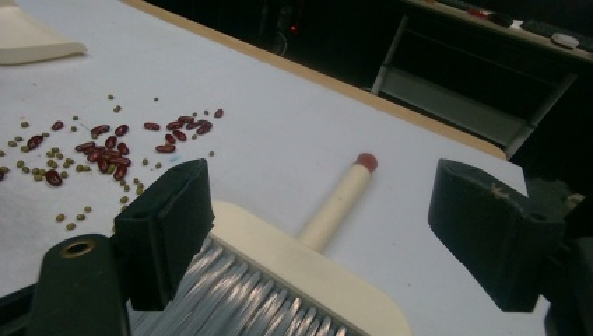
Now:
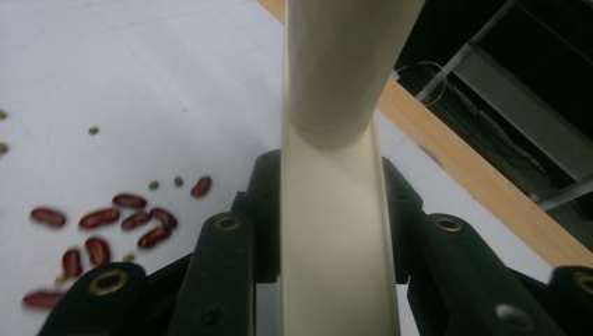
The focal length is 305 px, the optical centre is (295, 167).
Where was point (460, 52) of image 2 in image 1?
[380, 73]
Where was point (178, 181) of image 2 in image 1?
[205, 112]
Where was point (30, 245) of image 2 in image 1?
[147, 135]
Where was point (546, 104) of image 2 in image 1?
[457, 93]
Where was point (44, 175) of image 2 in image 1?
[140, 115]
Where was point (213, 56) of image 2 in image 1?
[202, 67]
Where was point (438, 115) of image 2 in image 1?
hidden
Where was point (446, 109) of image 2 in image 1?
hidden
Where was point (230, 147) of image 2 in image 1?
[227, 100]
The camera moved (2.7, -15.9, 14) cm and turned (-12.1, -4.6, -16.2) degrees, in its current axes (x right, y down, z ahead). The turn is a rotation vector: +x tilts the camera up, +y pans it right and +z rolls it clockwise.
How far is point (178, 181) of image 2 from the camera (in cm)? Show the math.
Same point in image 1: (205, 112)
Lens distortion: small
With the camera's turn undone = (205, 112) rotated by (12.1, 4.6, 16.2) degrees = (255, 23)
Parallax in y = 23 − 181 = -158 px
Pixels from centre = 23 − 167 = -144 px
Depth = (focal length × move down − pixels from centre × move ahead) ÷ parallax = (305 × (-15.9) − (-144) × 14) ÷ (-158) = (-4849.5 − (-2016)) ÷ (-158) = -2833.5 ÷ (-158) = 17.9 cm
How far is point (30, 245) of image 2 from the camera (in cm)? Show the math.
Same point in image 1: (147, 135)
Lens distortion: small
With the camera's turn undone = (147, 135) rotated by (12.1, 4.6, 16.2) degrees = (192, 32)
Parallax in y = 32 − 245 = -213 px
Pixels from centre = 32 − 167 = -135 px
Depth = (focal length × move down − pixels from centre × move ahead) ÷ parallax = (305 × (-15.9) − (-135) × 14) ÷ (-213) = (-4849.5 − (-1890)) ÷ (-213) = -2959.5 ÷ (-213) = 13.9 cm
